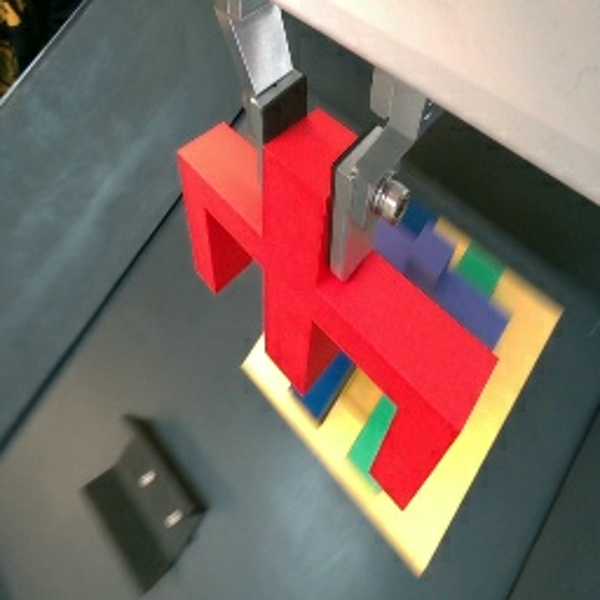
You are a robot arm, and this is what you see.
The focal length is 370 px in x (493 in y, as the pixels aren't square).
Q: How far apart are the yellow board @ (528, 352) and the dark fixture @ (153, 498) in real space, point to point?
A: 0.428 m
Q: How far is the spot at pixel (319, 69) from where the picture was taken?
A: 0.523 m
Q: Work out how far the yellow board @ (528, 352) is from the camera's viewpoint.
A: 0.353 m
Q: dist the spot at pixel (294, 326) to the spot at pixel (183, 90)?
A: 0.459 m
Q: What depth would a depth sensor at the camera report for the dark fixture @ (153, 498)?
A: 0.434 m
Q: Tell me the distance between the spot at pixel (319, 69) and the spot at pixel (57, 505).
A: 0.562 m
